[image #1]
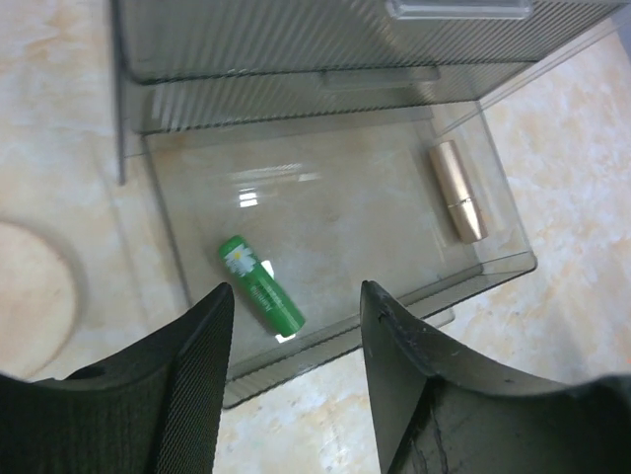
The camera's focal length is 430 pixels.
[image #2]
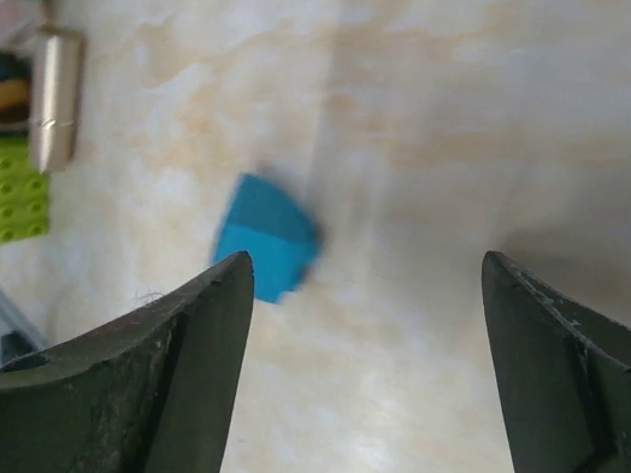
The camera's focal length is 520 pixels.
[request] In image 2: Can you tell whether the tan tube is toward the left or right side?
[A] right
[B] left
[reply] B
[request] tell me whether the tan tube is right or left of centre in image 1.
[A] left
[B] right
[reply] B
